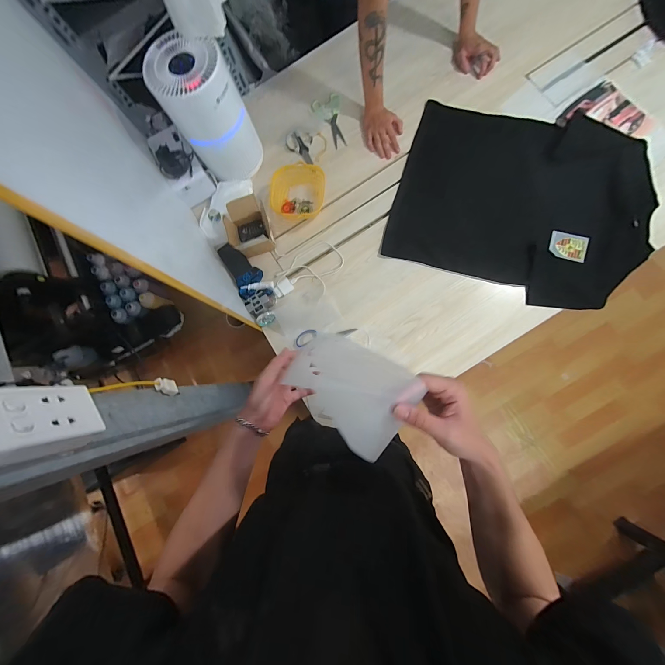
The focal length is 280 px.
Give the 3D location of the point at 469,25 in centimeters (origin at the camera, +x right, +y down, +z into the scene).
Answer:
(44.7, -100.4, 91.5)

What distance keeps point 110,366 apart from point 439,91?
201.4cm

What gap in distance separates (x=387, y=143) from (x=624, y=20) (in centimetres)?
97.2

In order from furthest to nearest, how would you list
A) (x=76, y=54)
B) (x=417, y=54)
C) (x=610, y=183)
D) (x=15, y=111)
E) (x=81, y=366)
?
(x=81, y=366) > (x=417, y=54) > (x=610, y=183) > (x=76, y=54) > (x=15, y=111)

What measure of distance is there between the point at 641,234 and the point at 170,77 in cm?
136.5

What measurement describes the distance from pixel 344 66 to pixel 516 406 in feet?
5.749

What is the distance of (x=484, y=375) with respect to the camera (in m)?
1.627

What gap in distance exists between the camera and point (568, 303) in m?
0.813

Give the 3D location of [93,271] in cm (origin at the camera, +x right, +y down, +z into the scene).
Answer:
(-131.6, -33.8, 153.8)

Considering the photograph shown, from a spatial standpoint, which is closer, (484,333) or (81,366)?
(484,333)

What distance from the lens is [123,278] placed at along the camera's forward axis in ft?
5.118

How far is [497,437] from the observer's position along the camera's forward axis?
1557 millimetres

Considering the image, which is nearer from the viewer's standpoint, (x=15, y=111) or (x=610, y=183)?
(x=15, y=111)

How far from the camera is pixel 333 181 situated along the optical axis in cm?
94.3

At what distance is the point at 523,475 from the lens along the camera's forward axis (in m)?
1.464

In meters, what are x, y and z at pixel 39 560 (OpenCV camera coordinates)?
(-0.796, 0.619, 0.760)

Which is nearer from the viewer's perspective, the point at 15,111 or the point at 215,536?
the point at 215,536

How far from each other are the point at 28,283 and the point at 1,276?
7.1 centimetres

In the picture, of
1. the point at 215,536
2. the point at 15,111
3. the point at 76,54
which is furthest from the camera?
the point at 76,54

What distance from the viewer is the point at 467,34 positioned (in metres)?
0.927

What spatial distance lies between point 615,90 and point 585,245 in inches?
22.93

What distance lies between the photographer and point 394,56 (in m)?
1.054

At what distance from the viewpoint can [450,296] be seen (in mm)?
814
